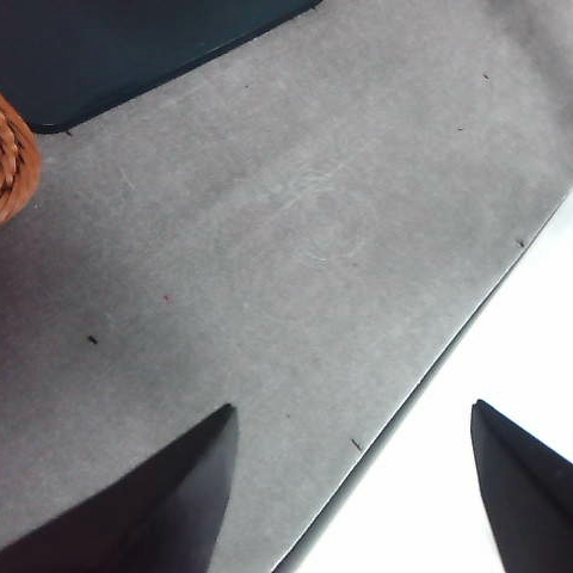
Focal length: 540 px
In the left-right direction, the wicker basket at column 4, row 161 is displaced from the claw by 6in to the left.
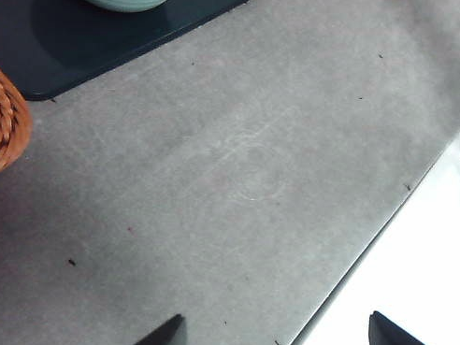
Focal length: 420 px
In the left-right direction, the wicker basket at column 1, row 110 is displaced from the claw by 6in to the left.
